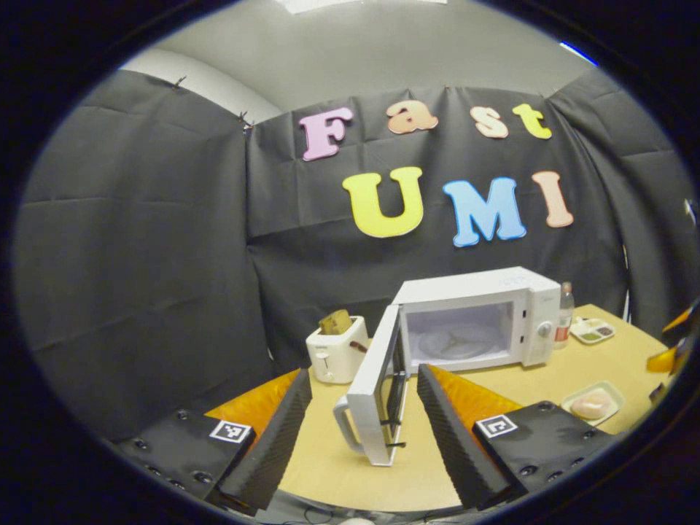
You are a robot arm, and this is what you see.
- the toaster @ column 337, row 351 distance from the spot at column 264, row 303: 23 in.
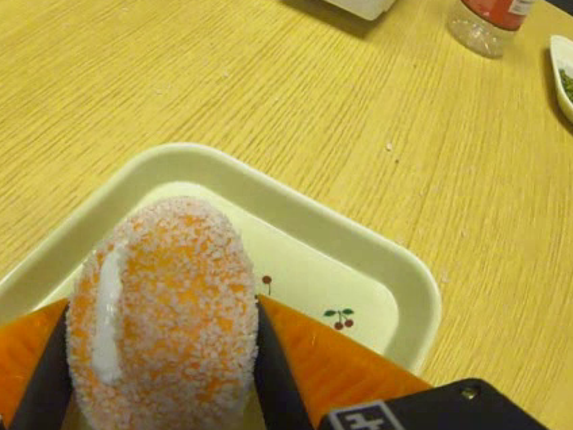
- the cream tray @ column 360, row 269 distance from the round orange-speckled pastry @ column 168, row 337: 4 in.
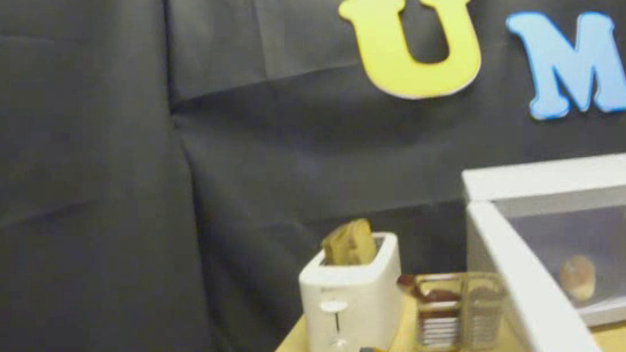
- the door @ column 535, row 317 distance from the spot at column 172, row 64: 41 in.
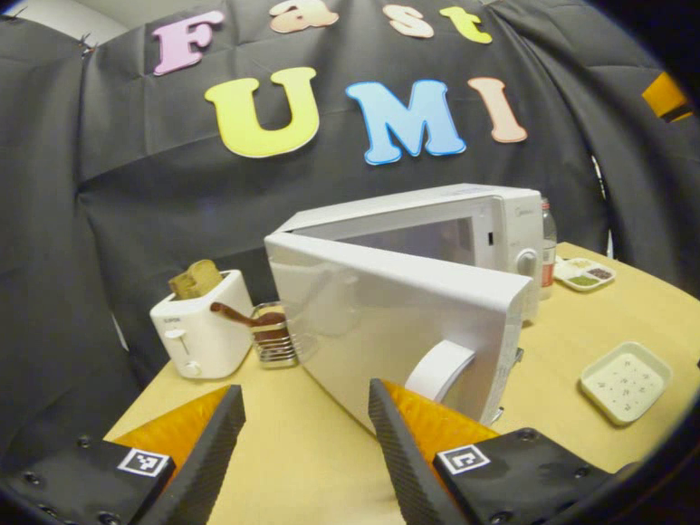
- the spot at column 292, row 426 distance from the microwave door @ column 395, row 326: 11 in.
